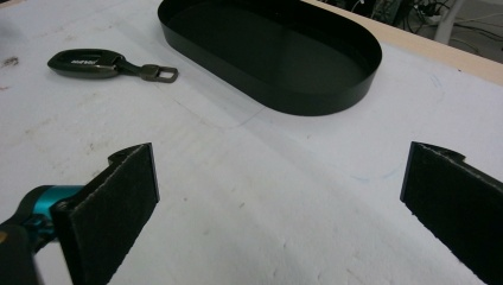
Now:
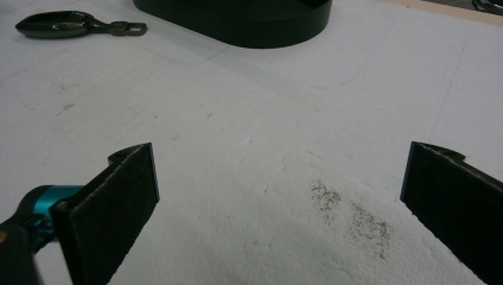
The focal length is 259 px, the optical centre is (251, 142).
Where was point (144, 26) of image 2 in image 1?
[175, 71]
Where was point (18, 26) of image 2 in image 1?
[49, 63]
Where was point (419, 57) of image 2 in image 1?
[472, 146]
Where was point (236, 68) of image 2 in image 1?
[271, 140]
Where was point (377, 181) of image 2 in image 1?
out of view
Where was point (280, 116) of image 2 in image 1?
[317, 216]
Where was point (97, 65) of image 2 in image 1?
[127, 120]
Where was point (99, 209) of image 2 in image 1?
on the gripper
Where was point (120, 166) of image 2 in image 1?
on the gripper
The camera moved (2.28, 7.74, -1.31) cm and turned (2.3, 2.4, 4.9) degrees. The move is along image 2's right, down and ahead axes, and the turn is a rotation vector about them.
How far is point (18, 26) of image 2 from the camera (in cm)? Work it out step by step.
Match in image 1: (49, 63)
Lens distortion: small
Corrected for the turn = (49, 63) rotated by (-2.3, -2.4, -4.9) degrees = (27, 90)
Parallax in y = 90 - 26 = 64 px
Pixels from centre = 90 - 142 = -52 px
Depth = (focal length * move down - pixels from centre * move ahead) / parallax = (259 * 7.74 - (-52) * (-1.31)) / 64 = (2004.66 - 68.12) / 64 = 1936.54 / 64 = 30.3 cm
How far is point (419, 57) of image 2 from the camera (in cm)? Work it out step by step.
Match in image 1: (472, 146)
Lens distortion: small
Corrected for the turn = (472, 146) rotated by (-2.3, -2.4, -4.9) degrees = (454, 138)
Parallax in y = 138 - 57 = 81 px
Pixels from centre = 138 - 142 = -4 px
Depth = (focal length * move down - pixels from centre * move ahead) / parallax = (259 * 7.74 - (-4) * (-1.31)) / 81 = (2004.66 - 5.24) / 81 = 1999.42 / 81 = 24.7 cm
